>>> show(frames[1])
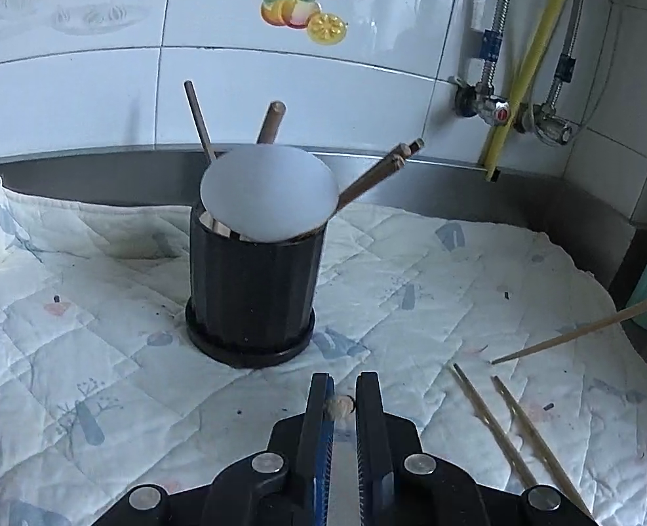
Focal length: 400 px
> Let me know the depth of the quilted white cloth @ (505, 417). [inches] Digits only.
11.7
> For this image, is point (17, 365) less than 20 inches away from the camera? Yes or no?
yes
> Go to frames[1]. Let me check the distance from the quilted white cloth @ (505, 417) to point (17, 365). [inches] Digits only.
16.2
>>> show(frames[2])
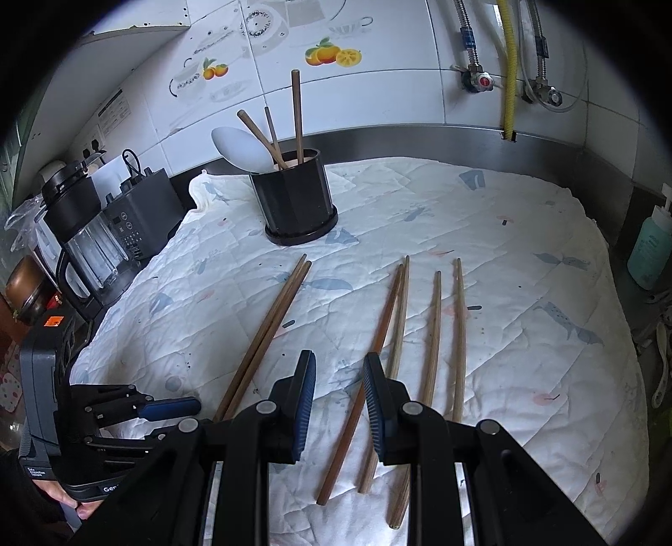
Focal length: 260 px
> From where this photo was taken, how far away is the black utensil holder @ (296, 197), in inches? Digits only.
12.4
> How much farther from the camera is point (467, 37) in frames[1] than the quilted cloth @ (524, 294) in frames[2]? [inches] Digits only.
9.1
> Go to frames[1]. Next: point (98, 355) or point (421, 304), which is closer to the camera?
point (98, 355)
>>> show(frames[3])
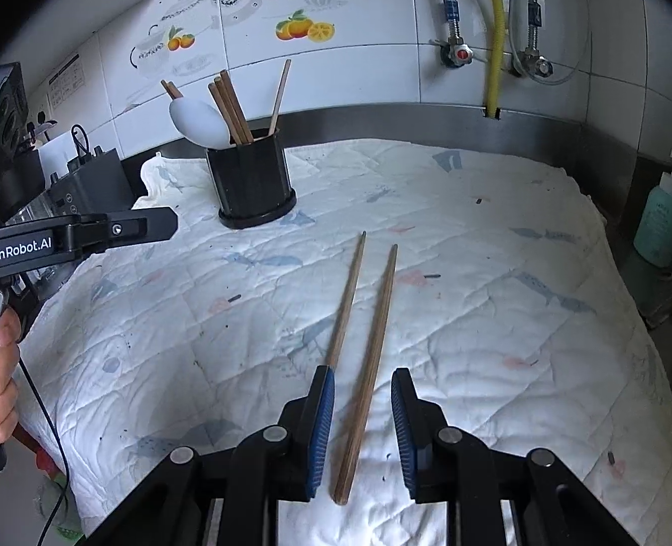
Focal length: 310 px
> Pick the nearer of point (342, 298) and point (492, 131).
point (342, 298)
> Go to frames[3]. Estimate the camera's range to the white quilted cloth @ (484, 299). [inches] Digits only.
9.2
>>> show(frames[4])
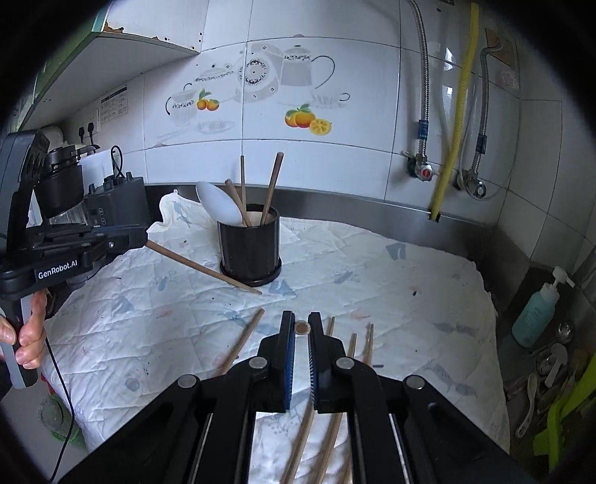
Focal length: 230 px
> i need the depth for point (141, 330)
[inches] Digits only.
10.7
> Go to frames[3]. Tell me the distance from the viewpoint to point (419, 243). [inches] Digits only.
12.3
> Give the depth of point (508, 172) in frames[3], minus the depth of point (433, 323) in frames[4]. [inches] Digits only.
4.0
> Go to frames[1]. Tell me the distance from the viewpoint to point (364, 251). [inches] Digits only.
19.5
